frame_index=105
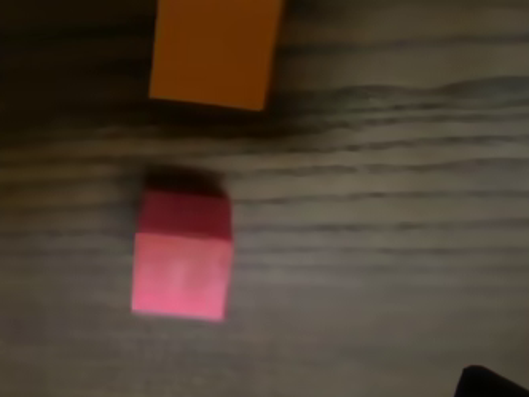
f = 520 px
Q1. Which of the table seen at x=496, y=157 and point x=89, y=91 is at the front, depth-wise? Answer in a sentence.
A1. That would be point x=89, y=91.

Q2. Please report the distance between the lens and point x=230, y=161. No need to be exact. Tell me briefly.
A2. Close to 153 millimeters.

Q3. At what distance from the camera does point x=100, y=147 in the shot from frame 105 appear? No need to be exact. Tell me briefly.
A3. About 146 millimeters from the camera.

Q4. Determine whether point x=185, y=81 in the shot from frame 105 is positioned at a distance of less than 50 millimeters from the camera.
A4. no

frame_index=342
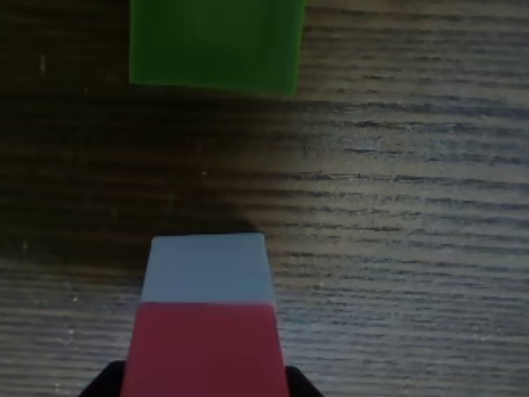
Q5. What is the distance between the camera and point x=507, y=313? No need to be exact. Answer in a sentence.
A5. It's 138 millimeters away.

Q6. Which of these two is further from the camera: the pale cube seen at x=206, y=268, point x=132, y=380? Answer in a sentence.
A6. The pale cube seen at x=206, y=268 is deeper.

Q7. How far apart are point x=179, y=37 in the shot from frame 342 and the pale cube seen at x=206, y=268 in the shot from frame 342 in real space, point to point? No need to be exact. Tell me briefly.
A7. Roughly 51 millimeters in a straight line.

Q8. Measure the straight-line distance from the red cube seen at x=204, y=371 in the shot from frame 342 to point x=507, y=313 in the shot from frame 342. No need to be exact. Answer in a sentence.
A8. I get 91 millimeters.

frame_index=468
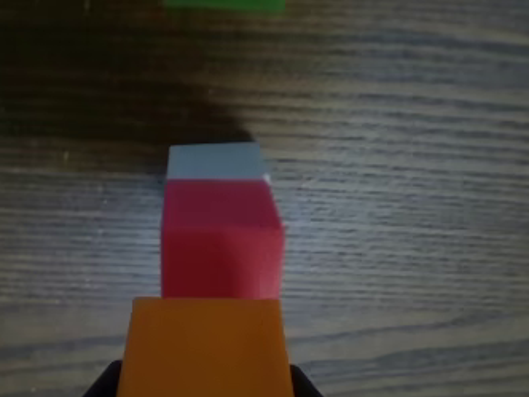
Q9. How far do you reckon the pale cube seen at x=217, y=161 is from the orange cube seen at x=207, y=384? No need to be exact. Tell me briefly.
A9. Straight line: 74 millimeters.

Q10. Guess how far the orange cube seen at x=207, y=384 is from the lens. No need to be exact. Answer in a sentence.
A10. Its depth is about 77 millimeters.

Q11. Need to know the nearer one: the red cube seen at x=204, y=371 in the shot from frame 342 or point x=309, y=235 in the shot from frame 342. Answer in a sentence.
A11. The red cube seen at x=204, y=371 in the shot from frame 342 is nearer the lens.

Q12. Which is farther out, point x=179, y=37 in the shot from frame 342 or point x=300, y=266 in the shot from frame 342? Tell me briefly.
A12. point x=300, y=266 in the shot from frame 342

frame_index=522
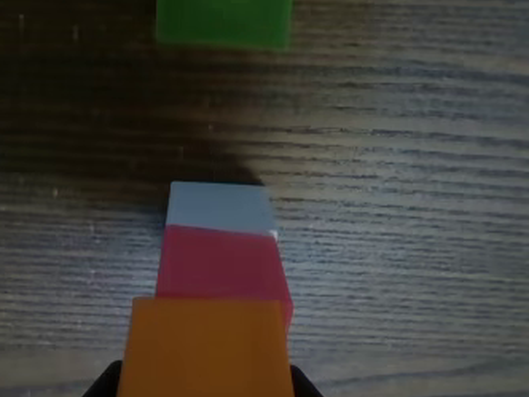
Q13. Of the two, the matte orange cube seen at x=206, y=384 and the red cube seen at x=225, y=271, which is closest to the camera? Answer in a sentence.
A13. The matte orange cube sits closer.

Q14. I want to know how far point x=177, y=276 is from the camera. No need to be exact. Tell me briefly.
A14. 103 millimeters.

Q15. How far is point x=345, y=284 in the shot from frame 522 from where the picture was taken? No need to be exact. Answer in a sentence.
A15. It's roughly 159 millimeters from the lens.

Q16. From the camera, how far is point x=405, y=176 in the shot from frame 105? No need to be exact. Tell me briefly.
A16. About 161 millimeters.

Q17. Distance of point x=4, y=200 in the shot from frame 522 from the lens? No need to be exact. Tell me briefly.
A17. About 135 millimeters.

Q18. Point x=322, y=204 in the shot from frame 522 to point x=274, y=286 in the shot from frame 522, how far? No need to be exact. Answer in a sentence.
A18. It comes to 48 millimeters.

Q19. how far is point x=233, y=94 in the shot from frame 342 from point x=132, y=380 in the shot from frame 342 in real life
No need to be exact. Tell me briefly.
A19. Estimated: 60 millimeters.

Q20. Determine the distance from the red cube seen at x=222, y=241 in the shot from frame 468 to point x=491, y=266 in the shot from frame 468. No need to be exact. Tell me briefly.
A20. Roughly 114 millimeters in a straight line.

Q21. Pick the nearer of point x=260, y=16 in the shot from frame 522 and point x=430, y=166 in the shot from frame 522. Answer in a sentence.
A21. Point x=260, y=16 in the shot from frame 522 is nearer the lens.

